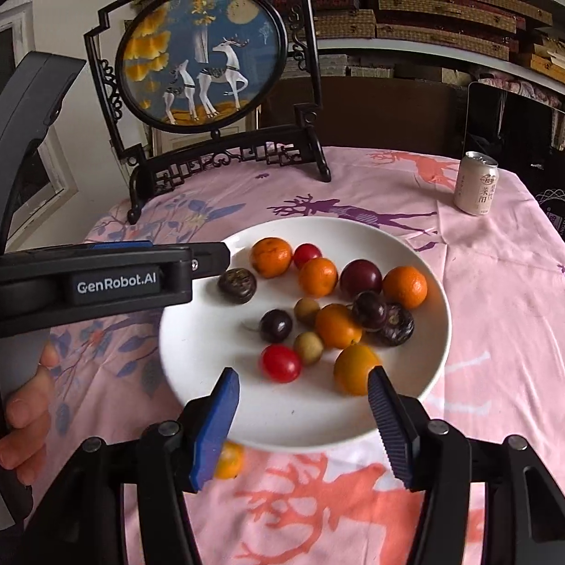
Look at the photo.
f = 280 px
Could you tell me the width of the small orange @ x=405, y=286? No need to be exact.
40 millimeters

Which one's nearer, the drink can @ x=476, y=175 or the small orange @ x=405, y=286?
The small orange

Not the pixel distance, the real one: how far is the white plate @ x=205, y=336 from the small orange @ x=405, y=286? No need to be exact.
188 millimeters

